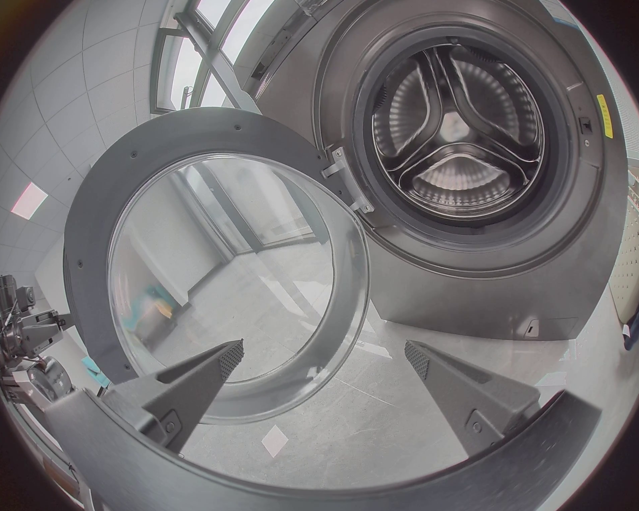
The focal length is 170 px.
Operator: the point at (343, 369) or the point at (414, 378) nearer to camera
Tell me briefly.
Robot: Should be the point at (414, 378).
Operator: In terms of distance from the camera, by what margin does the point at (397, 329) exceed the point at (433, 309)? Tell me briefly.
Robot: It's 13.3 cm deeper.
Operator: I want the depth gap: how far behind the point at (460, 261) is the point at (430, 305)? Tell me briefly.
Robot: 11.5 cm, approximately.
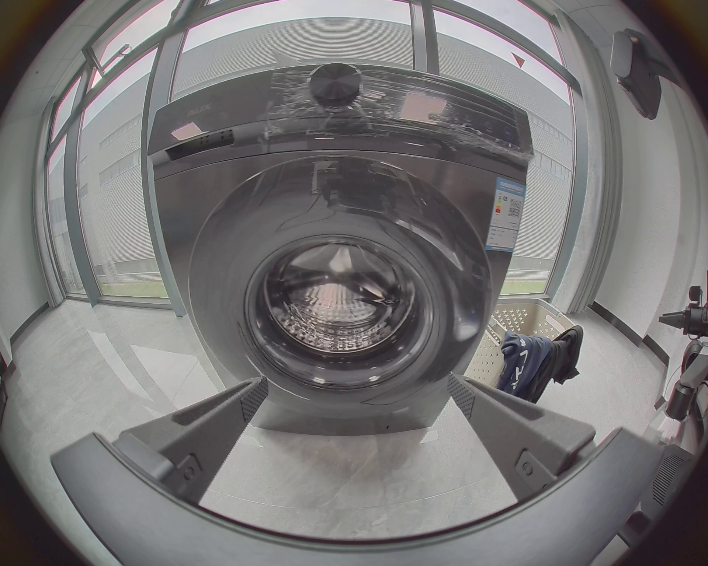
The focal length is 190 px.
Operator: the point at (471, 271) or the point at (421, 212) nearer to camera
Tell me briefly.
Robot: Should be the point at (421, 212).
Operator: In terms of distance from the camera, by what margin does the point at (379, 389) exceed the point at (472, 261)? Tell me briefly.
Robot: It's 12.5 cm deeper.
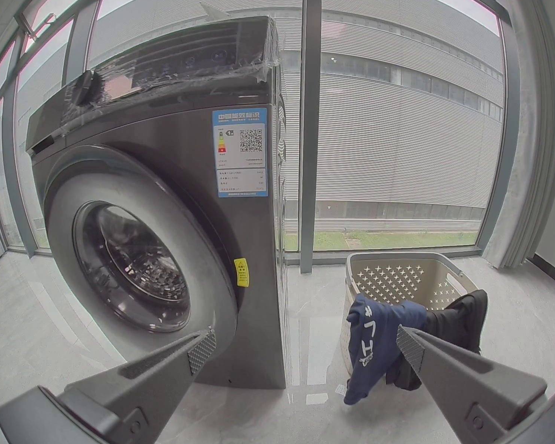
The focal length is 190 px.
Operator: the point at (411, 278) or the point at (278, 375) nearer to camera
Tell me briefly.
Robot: Should be the point at (278, 375).
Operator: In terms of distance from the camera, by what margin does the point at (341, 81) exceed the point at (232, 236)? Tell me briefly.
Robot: It's 55.1 cm deeper.
